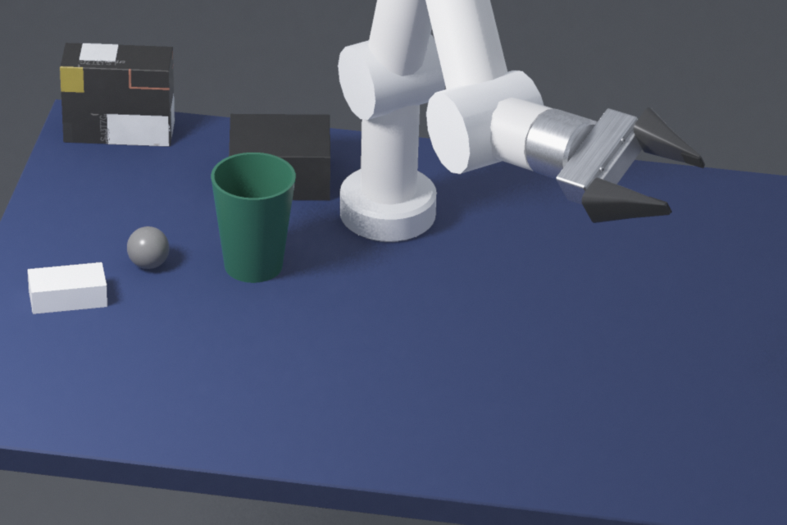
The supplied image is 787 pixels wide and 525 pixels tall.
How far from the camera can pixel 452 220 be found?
3.076 metres

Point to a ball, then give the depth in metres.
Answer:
(147,248), 2.964 metres

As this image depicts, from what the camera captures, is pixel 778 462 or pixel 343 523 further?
pixel 343 523

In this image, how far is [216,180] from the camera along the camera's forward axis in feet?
9.665

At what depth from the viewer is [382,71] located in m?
2.931

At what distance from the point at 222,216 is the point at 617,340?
0.410m

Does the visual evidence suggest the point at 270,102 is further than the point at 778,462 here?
Yes

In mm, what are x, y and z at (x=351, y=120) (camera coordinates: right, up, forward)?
(-68, 229, 4788)

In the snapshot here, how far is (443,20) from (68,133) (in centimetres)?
61.4

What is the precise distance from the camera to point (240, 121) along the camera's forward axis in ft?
10.222

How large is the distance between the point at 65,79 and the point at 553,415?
0.678 meters

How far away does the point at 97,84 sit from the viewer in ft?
10.269

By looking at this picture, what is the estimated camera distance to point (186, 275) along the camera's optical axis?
298.5 cm

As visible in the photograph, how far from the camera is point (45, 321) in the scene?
2916mm

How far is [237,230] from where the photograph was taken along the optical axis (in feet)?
9.626

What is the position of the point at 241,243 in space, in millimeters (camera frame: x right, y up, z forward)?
(-151, 19, 2944)

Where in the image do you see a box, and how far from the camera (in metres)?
(289, 145), 3.082 metres

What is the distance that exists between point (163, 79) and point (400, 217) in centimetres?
30.7

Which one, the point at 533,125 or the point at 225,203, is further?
the point at 225,203
